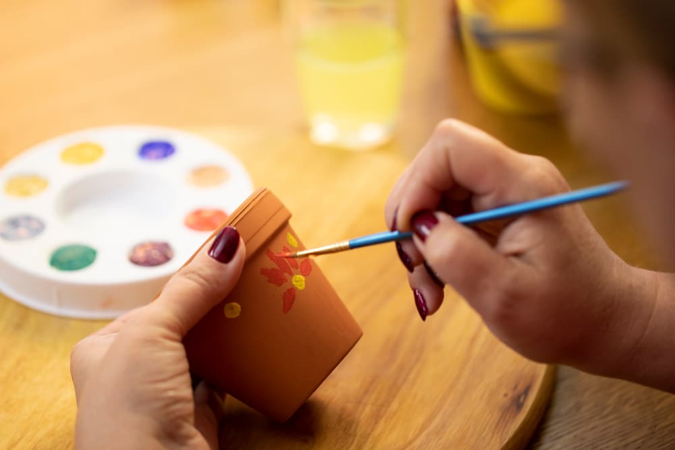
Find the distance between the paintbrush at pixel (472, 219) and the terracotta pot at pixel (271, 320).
About 0.104 meters.
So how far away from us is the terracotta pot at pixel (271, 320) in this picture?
About 0.509 meters.
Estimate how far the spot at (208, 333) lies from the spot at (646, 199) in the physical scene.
About 0.198 meters.
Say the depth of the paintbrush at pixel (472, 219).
About 0.473 meters.
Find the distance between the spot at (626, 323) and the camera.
About 0.497 meters.
